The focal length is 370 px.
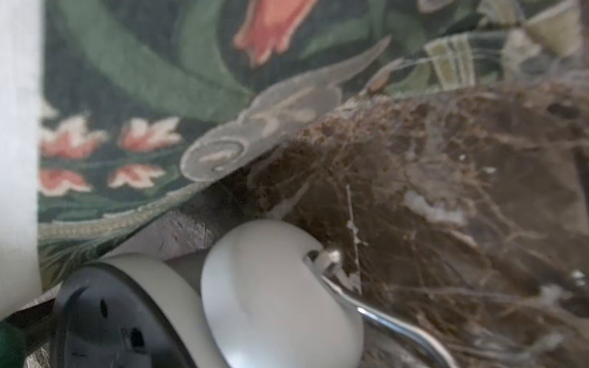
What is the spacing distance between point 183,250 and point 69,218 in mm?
95

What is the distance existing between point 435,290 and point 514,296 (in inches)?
0.70

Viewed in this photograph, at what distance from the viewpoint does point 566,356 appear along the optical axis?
0.09 meters

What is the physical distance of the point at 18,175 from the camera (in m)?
0.06

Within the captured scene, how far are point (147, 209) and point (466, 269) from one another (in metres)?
0.08

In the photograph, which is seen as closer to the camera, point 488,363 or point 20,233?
point 20,233

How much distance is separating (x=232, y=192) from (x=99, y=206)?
0.232 feet

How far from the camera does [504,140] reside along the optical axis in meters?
0.09

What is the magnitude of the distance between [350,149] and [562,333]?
6.5cm

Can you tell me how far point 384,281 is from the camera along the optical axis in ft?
0.37

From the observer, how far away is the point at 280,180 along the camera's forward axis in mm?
131

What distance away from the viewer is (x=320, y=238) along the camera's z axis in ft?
0.41

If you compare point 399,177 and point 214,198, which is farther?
point 214,198

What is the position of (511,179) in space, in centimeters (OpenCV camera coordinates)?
(5.0, -0.1, 9.3)

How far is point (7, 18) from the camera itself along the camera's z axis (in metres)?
0.04

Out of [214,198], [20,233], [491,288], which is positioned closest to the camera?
[20,233]

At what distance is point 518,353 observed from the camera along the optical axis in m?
0.10

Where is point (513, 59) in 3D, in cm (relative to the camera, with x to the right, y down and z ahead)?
(4.9, -2.6, 8.9)

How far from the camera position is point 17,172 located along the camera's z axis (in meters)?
0.06

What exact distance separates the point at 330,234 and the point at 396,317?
0.03 m

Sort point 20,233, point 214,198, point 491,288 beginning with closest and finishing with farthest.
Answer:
1. point 20,233
2. point 491,288
3. point 214,198

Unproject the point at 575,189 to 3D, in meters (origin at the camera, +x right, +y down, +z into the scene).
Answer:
(0.060, 0.001, 0.087)

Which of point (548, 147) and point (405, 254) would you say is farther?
point (405, 254)
